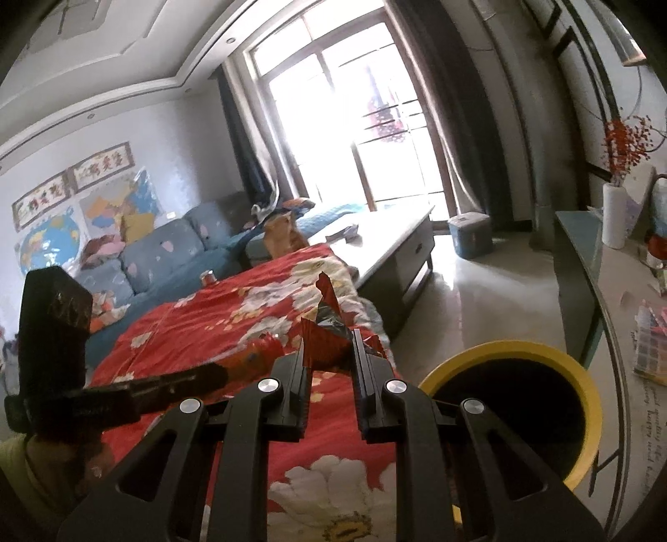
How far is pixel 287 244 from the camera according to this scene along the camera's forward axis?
115.5cm

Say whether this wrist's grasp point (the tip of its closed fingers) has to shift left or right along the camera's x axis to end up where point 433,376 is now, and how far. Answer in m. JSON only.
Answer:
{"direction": "right", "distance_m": 0.140}

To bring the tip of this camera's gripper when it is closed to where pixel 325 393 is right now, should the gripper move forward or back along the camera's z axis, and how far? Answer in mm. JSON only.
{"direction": "forward", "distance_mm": 146}

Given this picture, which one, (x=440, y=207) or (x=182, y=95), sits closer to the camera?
(x=440, y=207)

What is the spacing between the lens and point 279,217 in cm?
113.7

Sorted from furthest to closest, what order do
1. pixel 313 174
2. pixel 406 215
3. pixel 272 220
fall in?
pixel 313 174 > pixel 406 215 > pixel 272 220

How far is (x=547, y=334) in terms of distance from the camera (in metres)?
0.777

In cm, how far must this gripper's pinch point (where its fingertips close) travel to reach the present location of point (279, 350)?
6.3

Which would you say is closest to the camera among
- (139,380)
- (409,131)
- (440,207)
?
(139,380)

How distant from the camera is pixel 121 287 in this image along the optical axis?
6.249 feet

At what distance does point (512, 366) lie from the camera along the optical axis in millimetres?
292

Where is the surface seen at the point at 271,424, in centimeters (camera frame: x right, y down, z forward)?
(-1.8, 4.5, 6.5)

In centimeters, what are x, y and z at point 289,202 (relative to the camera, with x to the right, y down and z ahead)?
(-46.1, -78.1, 270.5)

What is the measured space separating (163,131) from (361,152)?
2.601 meters

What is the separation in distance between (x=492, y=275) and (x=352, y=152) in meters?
1.725

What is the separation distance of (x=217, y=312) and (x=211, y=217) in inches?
101.84

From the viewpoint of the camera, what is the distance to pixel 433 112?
146.7 centimetres

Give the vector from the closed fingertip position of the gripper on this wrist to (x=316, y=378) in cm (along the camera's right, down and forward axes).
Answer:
(-2.1, 9.7, 17.8)

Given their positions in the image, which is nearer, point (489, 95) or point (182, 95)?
point (489, 95)

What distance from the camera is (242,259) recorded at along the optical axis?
225.9 cm

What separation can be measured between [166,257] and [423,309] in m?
2.486

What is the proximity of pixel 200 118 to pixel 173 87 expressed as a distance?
706 millimetres

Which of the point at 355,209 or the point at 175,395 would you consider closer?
the point at 175,395

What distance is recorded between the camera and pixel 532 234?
1.336 m

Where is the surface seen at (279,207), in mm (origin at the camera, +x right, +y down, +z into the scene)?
(-563, -722, 2686)

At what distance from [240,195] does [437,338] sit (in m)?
2.853

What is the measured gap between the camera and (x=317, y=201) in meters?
2.846
